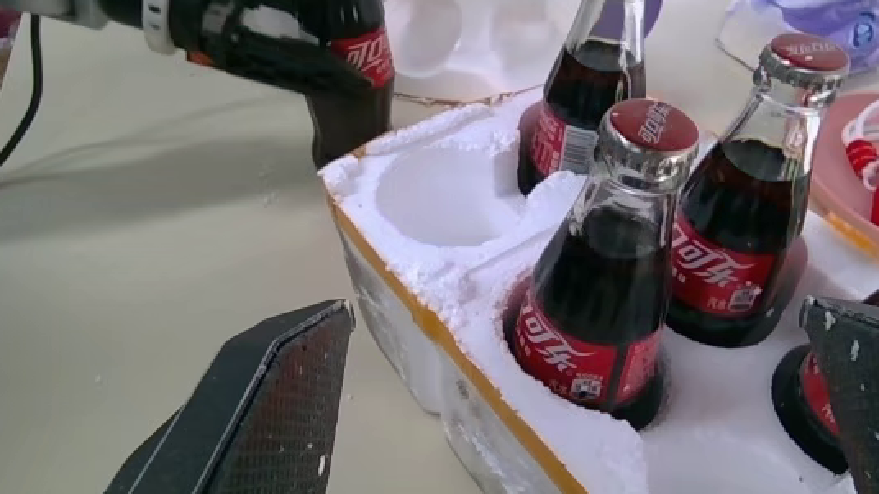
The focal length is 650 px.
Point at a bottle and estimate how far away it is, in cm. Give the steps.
Location: (738, 253)
Opposite edges: (718, 344), (785, 35)
Apparent span = √((785 - 718)² + (344 - 35)²) = 316 px
True span ≈ 12.1 cm
Depth = focal length × true span / apparent span = 650 × 12.1 / 316 = 24.9 cm
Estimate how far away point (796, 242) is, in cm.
25.7
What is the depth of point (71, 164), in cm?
42.7
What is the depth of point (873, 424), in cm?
8.4
